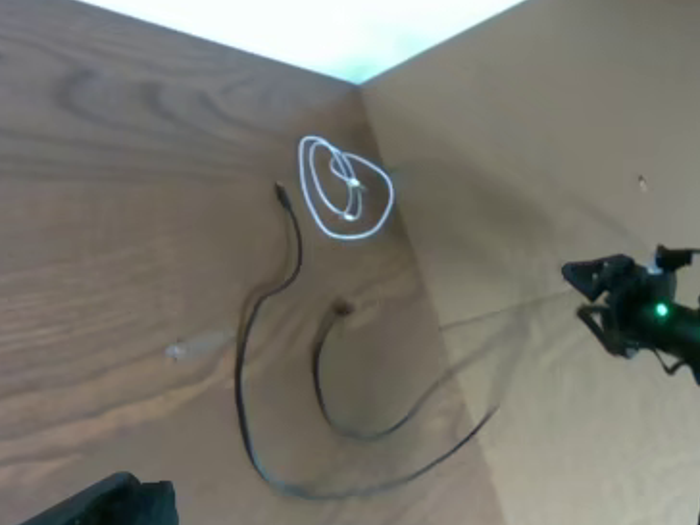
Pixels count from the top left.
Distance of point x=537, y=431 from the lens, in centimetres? Roughly 93.5cm.
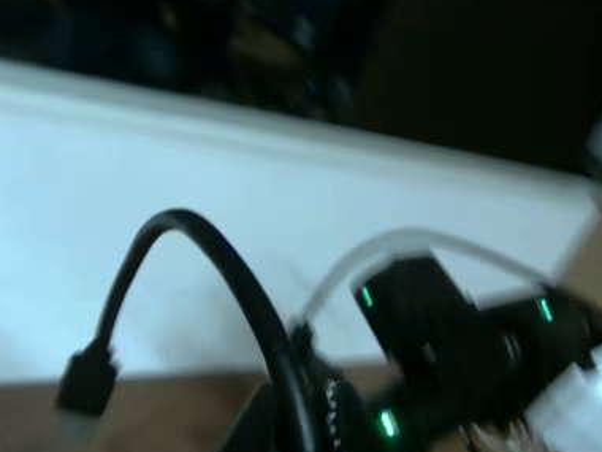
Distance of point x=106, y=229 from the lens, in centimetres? Roughly 55.8cm.
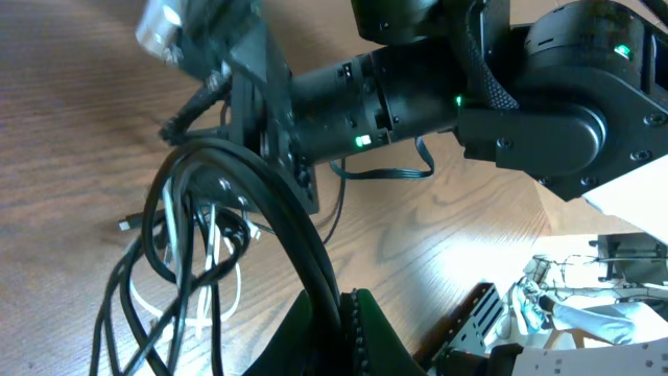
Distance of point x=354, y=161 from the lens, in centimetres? Roughly 51.0cm.
